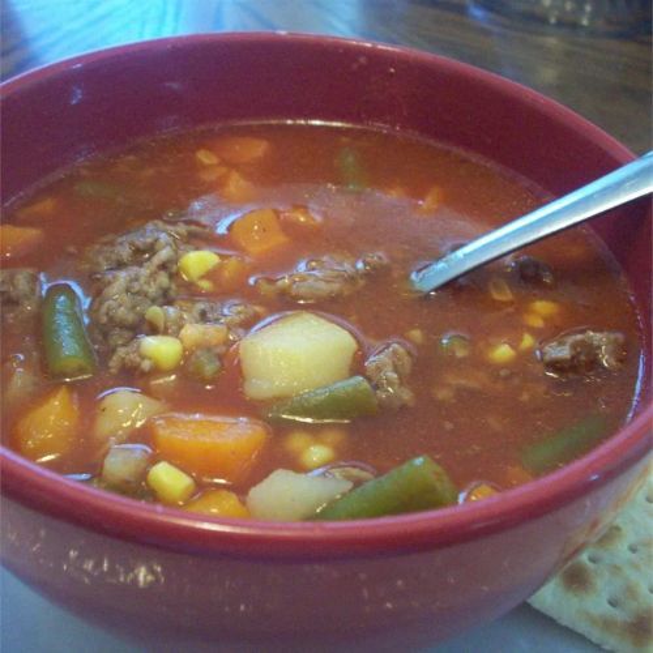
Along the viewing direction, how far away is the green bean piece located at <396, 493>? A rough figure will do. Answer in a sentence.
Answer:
Relative to the camera, the green bean piece located at <396, 493> sits at a depth of 0.28 m.
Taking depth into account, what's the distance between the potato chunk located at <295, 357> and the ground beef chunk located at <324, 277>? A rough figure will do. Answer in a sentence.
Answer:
The potato chunk located at <295, 357> and the ground beef chunk located at <324, 277> are 0.03 m apart.
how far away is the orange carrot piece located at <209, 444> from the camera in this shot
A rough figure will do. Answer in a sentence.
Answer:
The camera sees the orange carrot piece located at <209, 444> at a depth of 0.30 m.
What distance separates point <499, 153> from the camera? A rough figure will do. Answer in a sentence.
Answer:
Point <499, 153> sits 0.40 m from the camera.
